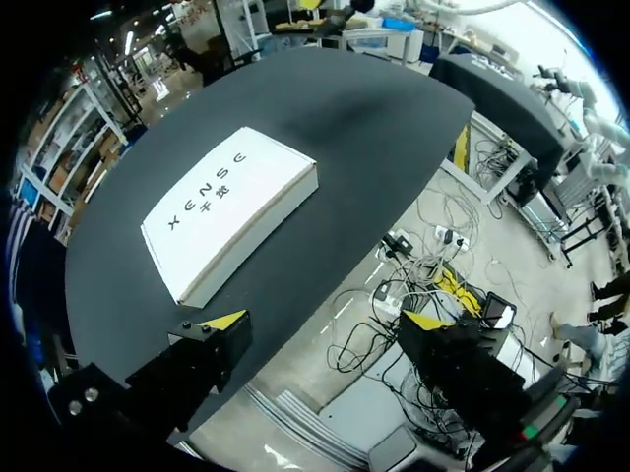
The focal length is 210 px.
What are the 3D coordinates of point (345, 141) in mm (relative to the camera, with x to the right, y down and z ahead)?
(31, -150, 277)

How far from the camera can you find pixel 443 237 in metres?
0.981

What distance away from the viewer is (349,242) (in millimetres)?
216

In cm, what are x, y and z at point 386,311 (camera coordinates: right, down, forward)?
(28.2, 30.7, 87.6)

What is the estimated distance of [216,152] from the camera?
8.68 inches

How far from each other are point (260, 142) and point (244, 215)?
0.345 ft

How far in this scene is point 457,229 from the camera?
1.014m

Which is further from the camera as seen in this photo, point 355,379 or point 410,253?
point 410,253

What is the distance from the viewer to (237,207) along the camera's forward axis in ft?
0.611

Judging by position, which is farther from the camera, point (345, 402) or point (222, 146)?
point (345, 402)

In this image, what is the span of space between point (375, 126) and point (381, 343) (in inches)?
33.19

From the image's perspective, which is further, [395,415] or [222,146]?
[395,415]

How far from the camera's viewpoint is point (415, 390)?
647mm

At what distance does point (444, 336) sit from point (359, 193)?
0.197 metres

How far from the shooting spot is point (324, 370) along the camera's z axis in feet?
2.632

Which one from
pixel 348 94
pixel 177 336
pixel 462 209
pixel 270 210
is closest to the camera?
pixel 177 336

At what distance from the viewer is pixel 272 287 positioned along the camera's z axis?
202mm

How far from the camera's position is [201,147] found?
0.992 feet

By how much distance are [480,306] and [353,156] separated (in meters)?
1.046

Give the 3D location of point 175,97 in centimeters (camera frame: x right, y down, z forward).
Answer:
(-239.5, -235.7, 206.0)

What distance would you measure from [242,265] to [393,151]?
0.248m

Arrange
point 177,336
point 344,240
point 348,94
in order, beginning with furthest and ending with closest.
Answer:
point 348,94 > point 344,240 > point 177,336

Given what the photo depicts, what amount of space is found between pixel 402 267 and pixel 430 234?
26.7cm
